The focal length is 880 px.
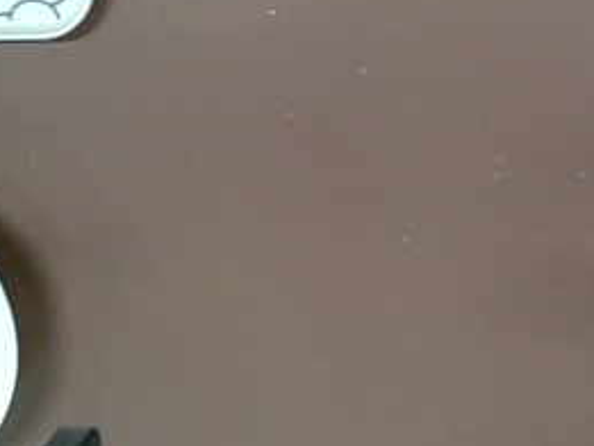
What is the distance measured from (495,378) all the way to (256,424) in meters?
0.163

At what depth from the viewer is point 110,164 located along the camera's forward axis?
1.897ft

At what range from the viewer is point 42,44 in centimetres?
56.1

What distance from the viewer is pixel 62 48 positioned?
56.0 centimetres

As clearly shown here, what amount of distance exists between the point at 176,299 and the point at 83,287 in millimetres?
62

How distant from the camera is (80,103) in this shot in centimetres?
56.9

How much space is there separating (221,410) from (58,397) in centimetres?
11.1

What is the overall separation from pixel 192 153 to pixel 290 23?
0.339 ft

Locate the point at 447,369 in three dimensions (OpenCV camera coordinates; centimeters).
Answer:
(9.9, 9.6, 58.2)

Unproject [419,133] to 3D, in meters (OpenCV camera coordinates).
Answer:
(0.076, -0.056, 0.538)

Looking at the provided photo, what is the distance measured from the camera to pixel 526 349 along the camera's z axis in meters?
0.569

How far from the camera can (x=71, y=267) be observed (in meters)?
0.604

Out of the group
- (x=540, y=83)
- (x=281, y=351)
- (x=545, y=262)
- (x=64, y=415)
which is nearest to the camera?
(x=540, y=83)

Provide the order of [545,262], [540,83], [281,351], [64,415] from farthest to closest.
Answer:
[64,415]
[281,351]
[545,262]
[540,83]

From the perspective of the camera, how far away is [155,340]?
24.01 inches

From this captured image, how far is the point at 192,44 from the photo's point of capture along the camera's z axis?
0.545 m

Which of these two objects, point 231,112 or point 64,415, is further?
point 64,415

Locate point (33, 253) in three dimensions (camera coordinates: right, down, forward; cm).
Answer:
(-16.9, 1.8, 60.6)

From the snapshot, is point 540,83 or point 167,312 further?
point 167,312

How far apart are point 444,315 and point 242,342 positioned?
0.441 ft

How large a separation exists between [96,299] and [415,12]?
0.280 meters

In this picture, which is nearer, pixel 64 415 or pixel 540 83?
pixel 540 83

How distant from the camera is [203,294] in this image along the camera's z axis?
595mm
